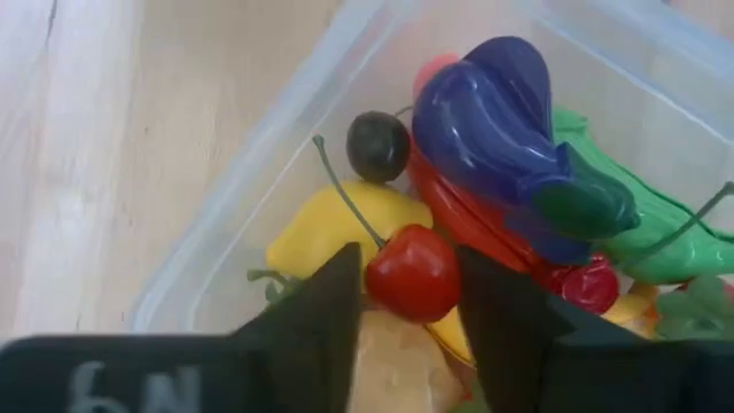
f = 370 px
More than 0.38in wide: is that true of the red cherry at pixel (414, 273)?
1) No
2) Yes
2)
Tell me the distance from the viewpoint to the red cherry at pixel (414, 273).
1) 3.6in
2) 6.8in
1)
